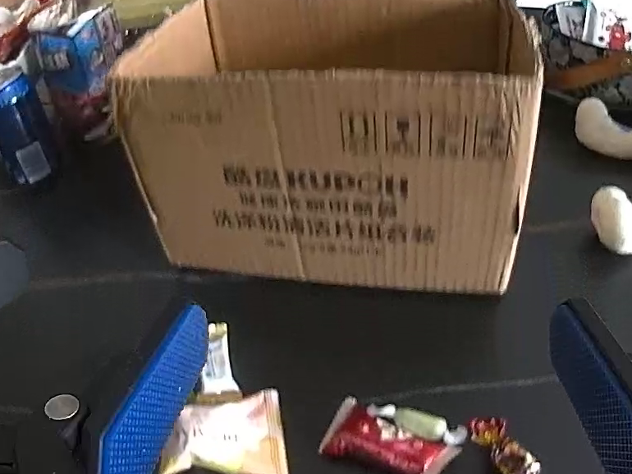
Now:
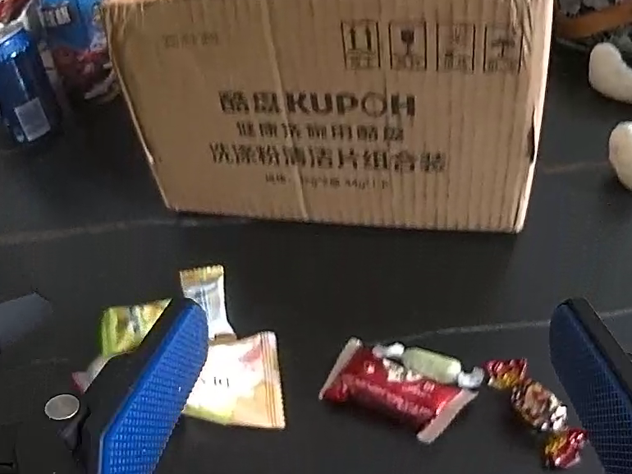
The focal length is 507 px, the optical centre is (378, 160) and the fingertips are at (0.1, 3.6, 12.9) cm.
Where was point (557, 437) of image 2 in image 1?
out of view
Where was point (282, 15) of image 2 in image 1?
[284, 101]
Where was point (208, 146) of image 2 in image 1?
[212, 212]
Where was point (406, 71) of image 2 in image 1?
[401, 156]
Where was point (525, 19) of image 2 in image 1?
[514, 112]
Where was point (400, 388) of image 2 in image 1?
[392, 446]
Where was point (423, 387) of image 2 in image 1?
[413, 444]
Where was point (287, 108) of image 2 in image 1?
[287, 183]
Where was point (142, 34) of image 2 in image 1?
[148, 110]
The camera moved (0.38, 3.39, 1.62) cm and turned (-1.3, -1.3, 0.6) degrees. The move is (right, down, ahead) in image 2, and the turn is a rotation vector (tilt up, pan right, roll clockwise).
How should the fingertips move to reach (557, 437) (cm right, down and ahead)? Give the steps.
Match in image 1: out of view, so can't triangulate
Estimated depth ≈ 18.4 cm
Right of the camera ≈ 7.7 cm
Down from the camera ≈ 11.8 cm
Offset = (right, down, depth) − fingertips = (7.7, 11.8, 18.4) − (0.1, 3.6, 12.9) = (7.6, 8.2, 5.5) cm
Between the fingers? no
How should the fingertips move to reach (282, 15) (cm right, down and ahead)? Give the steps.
Match in image 1: (284, 101)
Lens distortion: too large to triangulate
Estimated depth ≈ 21.9 cm
Right of the camera ≈ -4.3 cm
Down from the camera ≈ -6.5 cm
Offset = (right, down, depth) − fingertips = (-4.3, -6.5, 21.9) − (0.1, 3.6, 12.9) = (-4.4, -10.1, 9.0) cm
Between the fingers? no
